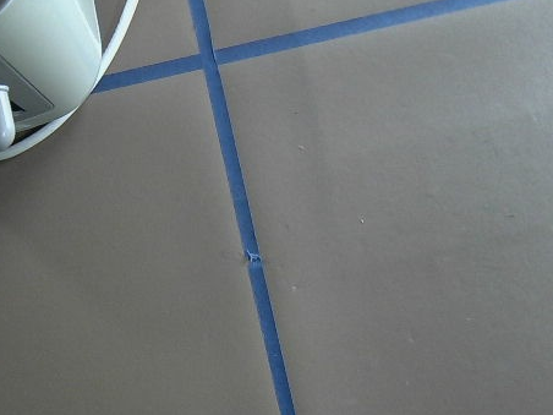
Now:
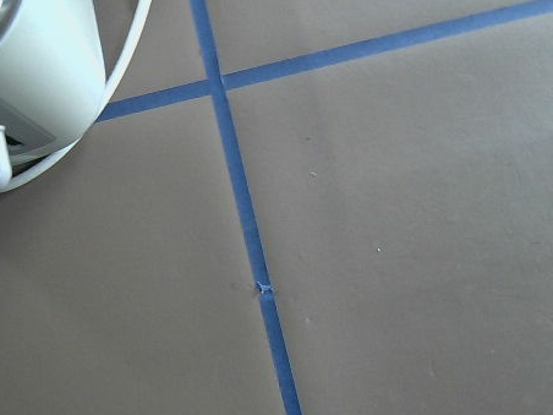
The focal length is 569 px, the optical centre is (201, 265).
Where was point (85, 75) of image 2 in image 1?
[83, 45]
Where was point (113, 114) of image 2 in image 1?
[109, 86]
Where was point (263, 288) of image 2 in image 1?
[252, 256]
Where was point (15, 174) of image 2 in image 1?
[15, 140]
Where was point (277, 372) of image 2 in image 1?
[263, 337]
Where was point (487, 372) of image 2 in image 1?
[462, 339]
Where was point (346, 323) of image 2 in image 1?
[330, 291]
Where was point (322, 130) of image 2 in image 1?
[309, 105]
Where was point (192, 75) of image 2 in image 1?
[185, 49]
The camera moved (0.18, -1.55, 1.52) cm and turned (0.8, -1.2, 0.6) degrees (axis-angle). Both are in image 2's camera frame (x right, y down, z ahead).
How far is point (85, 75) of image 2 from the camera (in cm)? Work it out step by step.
In image 1: (83, 45)
Lens distortion: small
Corrected for the turn = (83, 45) rotated by (-0.8, 1.2, -0.6) degrees = (94, 56)
Disparity in y = 56 - 75 = -19 px
Pixels from centre = 56 - 265 = -209 px
Depth = (focal length * move down - pixels from centre * move ahead) / disparity = (569 * (-1.55) - (-209) * 1.52) / (-19) = (-881.95 - (-317.68)) / (-19) = -564.27 / (-19) = 29.7 cm
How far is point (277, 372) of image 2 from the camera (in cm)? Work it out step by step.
In image 1: (263, 337)
Lens distortion: small
Corrected for the turn = (263, 337) rotated by (-0.8, 1.2, -0.6) degrees = (276, 345)
Disparity in y = 345 - 372 = -27 px
Pixels from centre = 345 - 265 = 80 px
Depth = (focal length * move down - pixels from centre * move ahead) / disparity = (569 * (-1.55) - 80 * 1.52) / (-27) = (-881.95 - 121.6) / (-27) = -1003.55 / (-27) = 37.2 cm
